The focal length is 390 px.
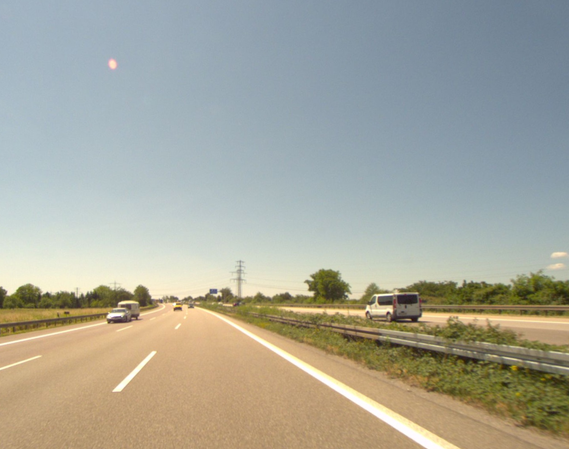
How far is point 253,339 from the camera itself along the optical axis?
16308mm

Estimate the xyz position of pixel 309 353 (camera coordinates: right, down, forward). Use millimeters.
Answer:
(770, 4006, 12038)

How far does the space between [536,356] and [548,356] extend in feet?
1.04

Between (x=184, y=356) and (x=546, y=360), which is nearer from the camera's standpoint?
(x=546, y=360)

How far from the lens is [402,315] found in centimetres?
2535

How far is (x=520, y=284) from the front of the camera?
35.8 meters

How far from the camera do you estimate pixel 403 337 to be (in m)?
9.70

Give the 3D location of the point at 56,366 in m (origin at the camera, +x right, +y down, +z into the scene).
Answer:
(-6.44, 3.86, 9.36)

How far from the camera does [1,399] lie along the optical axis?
5770mm

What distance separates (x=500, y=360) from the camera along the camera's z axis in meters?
6.79

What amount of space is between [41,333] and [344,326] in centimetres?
2035

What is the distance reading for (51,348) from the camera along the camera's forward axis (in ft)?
44.4

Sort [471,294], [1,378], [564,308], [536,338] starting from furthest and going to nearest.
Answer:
1. [471,294]
2. [564,308]
3. [536,338]
4. [1,378]

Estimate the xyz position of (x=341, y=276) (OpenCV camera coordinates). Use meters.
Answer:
(10.50, 10.26, 79.33)

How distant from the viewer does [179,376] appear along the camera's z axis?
7.96 meters

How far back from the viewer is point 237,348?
13256 millimetres

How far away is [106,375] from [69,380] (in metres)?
0.94

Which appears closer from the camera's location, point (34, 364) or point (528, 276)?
point (34, 364)

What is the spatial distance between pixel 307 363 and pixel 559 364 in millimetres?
5315

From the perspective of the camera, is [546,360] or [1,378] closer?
[546,360]

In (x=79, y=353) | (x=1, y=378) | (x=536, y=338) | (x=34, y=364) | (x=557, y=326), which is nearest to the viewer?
(x=1, y=378)

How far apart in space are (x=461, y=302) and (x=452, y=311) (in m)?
19.6

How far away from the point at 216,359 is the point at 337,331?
5.05m
